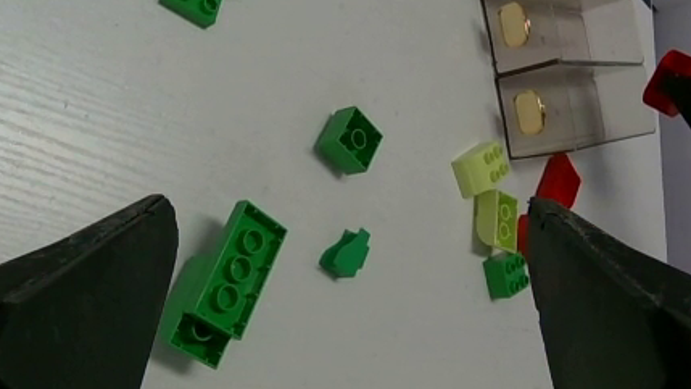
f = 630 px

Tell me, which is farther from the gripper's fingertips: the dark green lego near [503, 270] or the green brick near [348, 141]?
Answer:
dark green lego
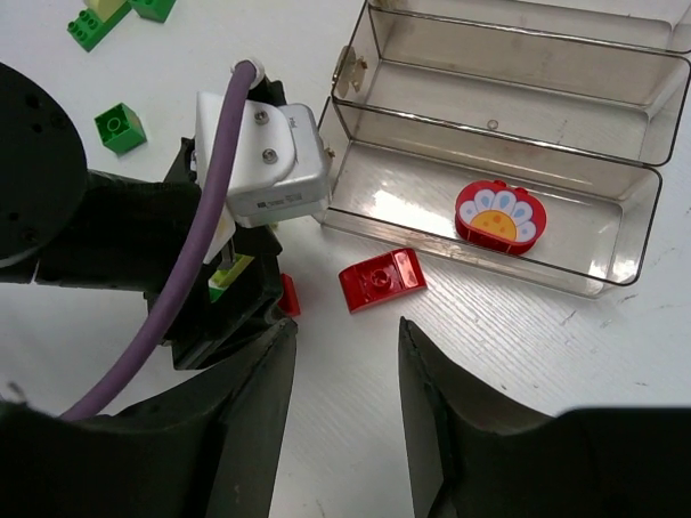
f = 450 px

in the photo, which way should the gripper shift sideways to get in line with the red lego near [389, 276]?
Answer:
right
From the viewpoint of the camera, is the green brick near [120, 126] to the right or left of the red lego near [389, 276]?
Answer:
left
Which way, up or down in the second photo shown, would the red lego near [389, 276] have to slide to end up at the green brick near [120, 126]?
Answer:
up
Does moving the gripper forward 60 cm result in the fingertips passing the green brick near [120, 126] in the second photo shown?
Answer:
Yes.
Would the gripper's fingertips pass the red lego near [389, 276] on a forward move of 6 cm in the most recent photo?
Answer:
No.
